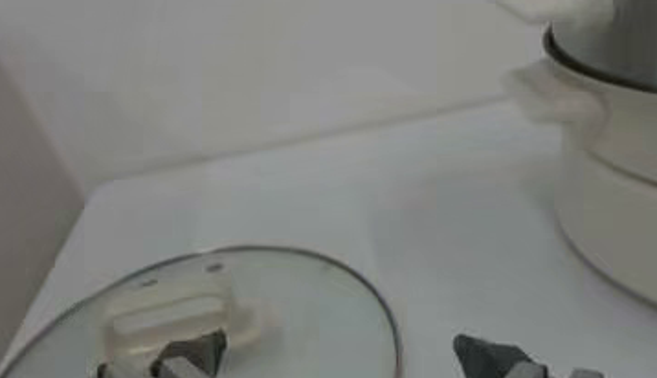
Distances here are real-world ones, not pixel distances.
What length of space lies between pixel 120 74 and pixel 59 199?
0.584ft

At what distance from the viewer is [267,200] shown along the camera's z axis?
59.5 cm

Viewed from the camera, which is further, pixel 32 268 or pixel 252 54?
pixel 32 268

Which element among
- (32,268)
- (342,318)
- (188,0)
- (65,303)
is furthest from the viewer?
(32,268)

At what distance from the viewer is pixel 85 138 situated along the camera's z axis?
2.271 ft

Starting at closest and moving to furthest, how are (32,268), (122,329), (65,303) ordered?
(122,329)
(65,303)
(32,268)

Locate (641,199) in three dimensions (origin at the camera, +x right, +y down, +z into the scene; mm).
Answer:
(181, 6, 350)

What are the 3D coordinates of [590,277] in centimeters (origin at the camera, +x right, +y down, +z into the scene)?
(18.0, 6.1, 41.5)

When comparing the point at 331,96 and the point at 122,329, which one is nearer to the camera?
the point at 122,329

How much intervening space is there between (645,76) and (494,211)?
0.210m

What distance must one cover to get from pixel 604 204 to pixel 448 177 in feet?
0.667

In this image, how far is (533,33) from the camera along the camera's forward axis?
2.239 feet

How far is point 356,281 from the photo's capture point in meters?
0.452

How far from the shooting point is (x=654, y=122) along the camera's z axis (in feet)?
1.044

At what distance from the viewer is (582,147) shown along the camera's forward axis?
38.2 cm

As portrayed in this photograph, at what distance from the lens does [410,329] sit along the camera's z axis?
15.93 inches

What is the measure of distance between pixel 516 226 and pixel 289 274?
18.5cm

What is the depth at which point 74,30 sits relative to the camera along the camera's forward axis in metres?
0.638

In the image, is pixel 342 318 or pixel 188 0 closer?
pixel 342 318

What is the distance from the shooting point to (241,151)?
2.340 ft

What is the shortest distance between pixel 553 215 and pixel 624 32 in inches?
8.10

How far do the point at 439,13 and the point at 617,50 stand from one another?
361 mm

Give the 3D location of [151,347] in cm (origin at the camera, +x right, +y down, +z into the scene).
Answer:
(-10.9, 9.8, 36.8)
